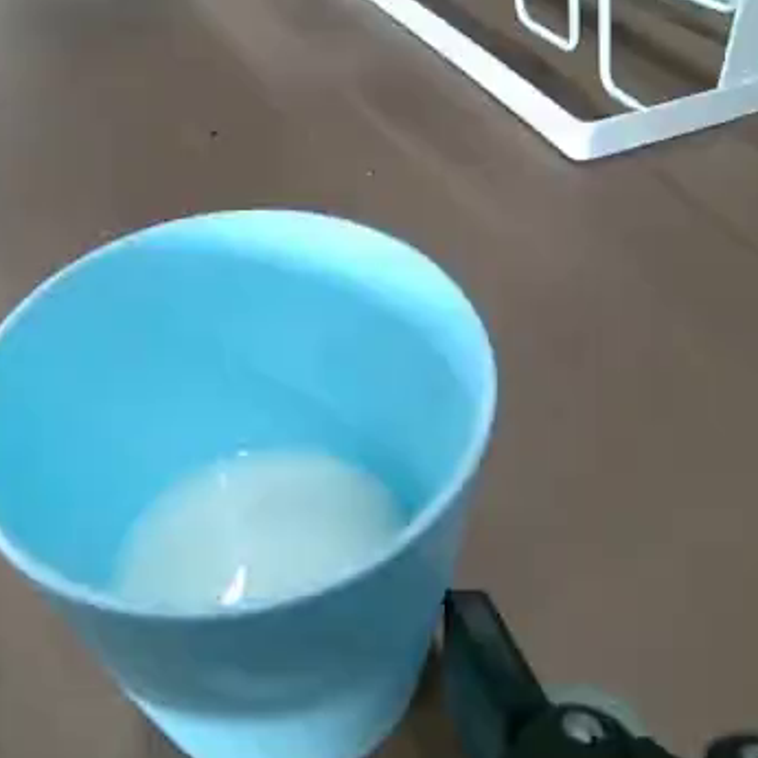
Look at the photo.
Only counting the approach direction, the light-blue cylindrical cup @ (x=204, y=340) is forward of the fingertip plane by 1cm.
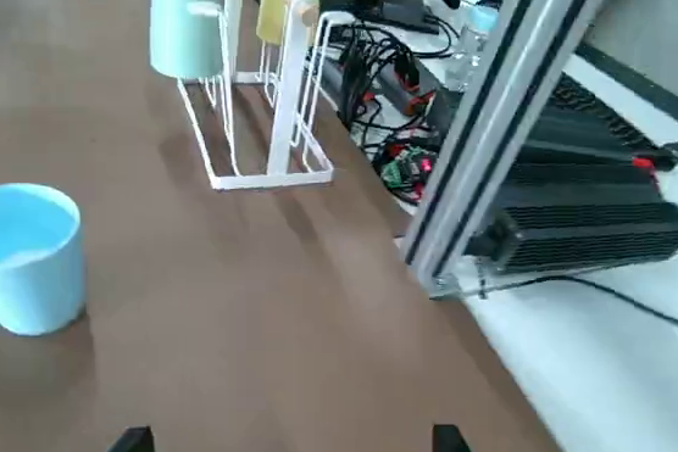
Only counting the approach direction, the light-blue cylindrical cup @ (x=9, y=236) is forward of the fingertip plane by 18cm.
